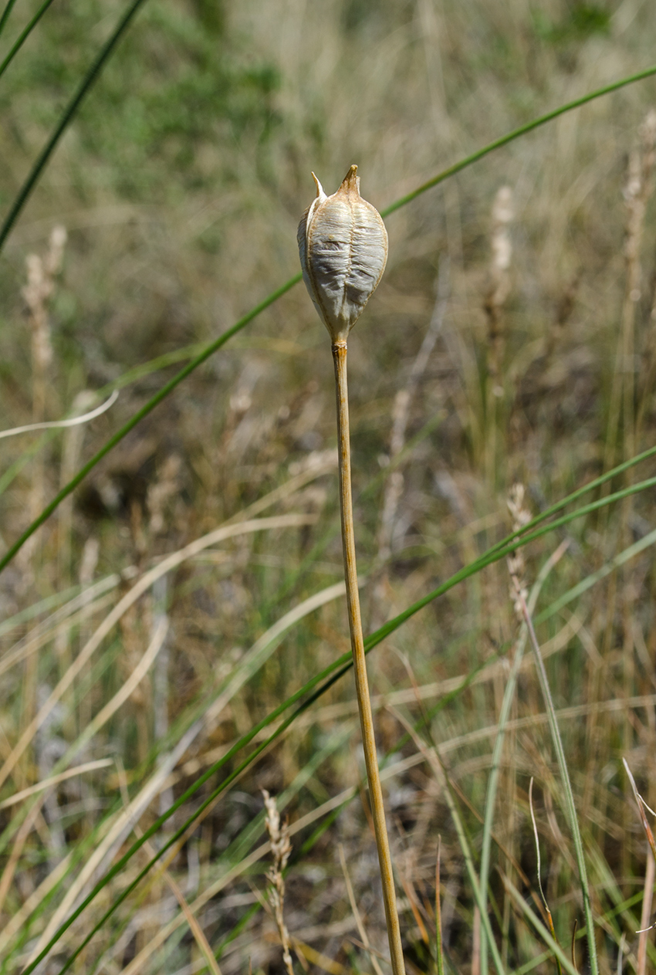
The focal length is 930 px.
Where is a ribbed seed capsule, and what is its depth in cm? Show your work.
Position in the image: (341, 254)
Opposite edges: (339, 341), (353, 166)
Size in the image = √((353 − 339)² + (341 − 166)²) = 176 px
Physical size ≈ 3.6 cm
Distance from the camera = focal length × physical size ÷ size in the image = 930 × 3.6 ÷ 176 = 19.0 cm
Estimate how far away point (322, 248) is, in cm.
18.9
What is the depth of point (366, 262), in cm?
19.1
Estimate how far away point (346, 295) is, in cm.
19.4
